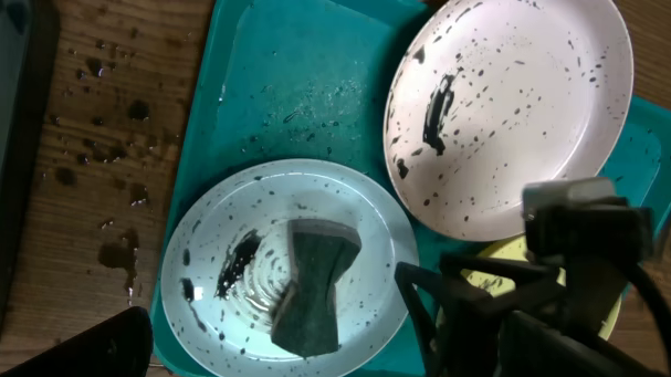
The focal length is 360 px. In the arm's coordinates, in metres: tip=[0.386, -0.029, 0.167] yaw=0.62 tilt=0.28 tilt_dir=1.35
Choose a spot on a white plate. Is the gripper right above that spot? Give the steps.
White plate: at (530, 59)
Spot straight below the gripper: (274, 185)
Offset right in the picture ≈ 0.180 m
Offset up in the picture ≈ 0.088 m
Picture right, in the arm's axes = (cos(yaw), sin(yaw)) = (cos(0.62), sin(0.62)) = (0.814, 0.581)
Picture up, in the arm's axes = (-sin(yaw), cos(yaw)) = (-0.581, 0.814)
Move = offset right × picture right + offset up × picture up = 0.180 × (0.814, 0.581) + 0.088 × (-0.581, 0.814) = (0.095, 0.176) m
Goal = tip + move = (0.386, -0.029) + (0.095, 0.176) = (0.481, 0.147) m
Length of the move = √(0.095² + 0.176²) = 0.200 m
Lined up (within 0.02 m)? 0.200 ≥ 0.02, so no
